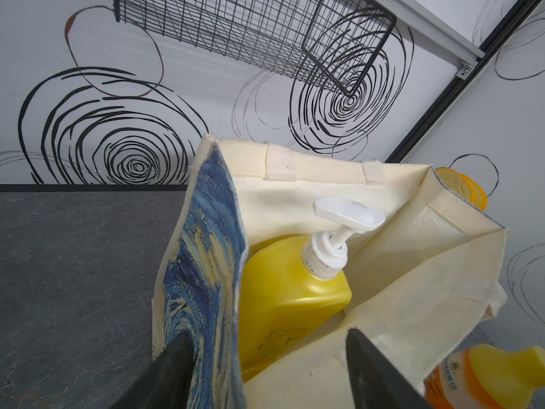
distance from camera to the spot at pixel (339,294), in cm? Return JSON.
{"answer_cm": 20.2}
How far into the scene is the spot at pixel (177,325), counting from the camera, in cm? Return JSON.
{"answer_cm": 15.5}
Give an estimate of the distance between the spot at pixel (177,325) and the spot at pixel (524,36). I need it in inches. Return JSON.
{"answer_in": 34.6}
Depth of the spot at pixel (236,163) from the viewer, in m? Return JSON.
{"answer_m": 0.187}
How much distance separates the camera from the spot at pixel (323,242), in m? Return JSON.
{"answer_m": 0.186}
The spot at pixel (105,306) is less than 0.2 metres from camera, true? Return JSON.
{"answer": false}
